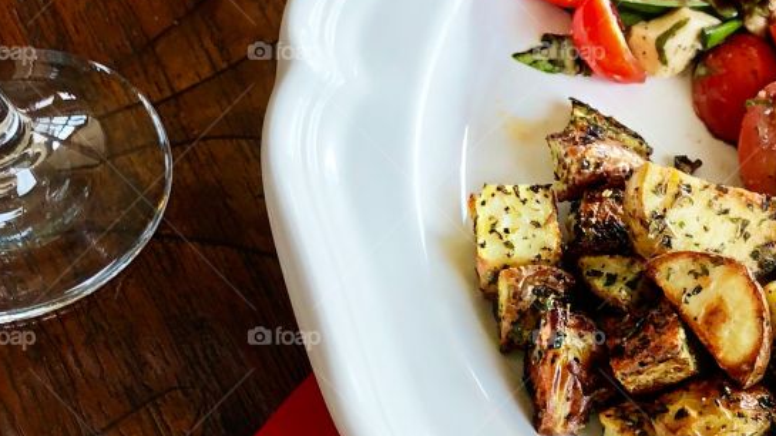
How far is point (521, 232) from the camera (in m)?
0.369
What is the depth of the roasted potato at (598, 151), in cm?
37.9
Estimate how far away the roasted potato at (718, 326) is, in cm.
34.6
